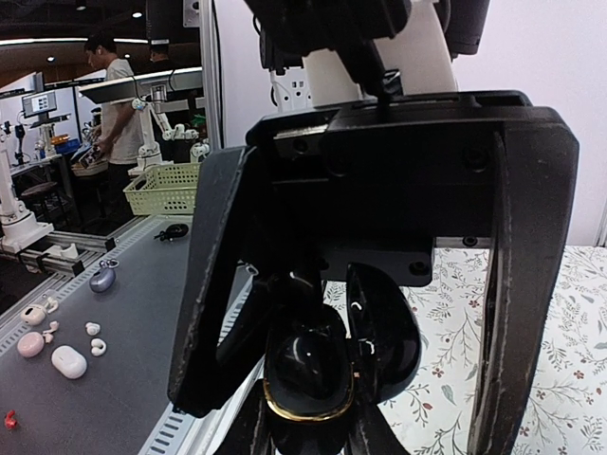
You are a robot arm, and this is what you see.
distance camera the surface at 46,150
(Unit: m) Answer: ~2.3 meters
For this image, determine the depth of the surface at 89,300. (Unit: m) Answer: ~0.5 meters
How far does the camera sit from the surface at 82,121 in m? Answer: ~3.1 meters
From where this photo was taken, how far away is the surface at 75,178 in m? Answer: ~2.7 meters
